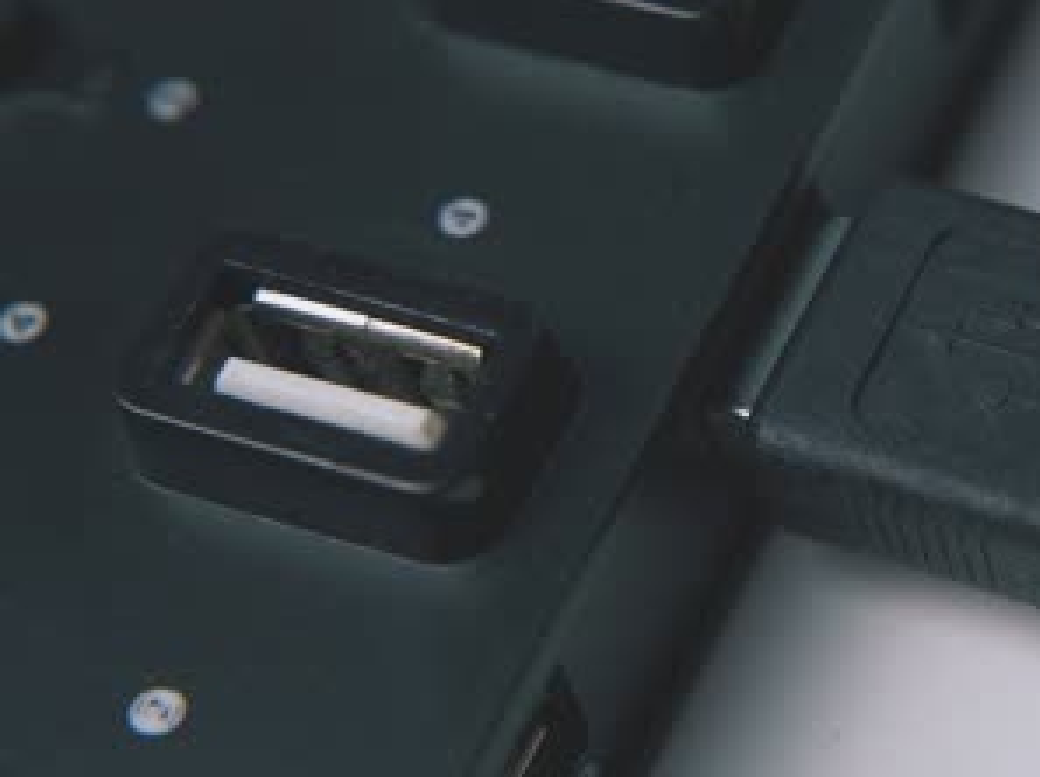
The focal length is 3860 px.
Question: Let me know the length of the black plastic casing at <341, 460>. Answer in millimeters. Format: JSON
Answer: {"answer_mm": 18}

Question: Depth to the black plastic casing at <341, 460>, please. Answer in millimeters. Format: JSON
Answer: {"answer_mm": 161}

Question: Report the longest visible dimension of the plastic tongue inside usb port at <334, 369>. Answer in millimeters. Format: JSON
Answer: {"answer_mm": 12}

Question: What's the range from the camera to the plastic tongue inside usb port at <334, 369>, in millimeters? Format: JSON
Answer: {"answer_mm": 168}

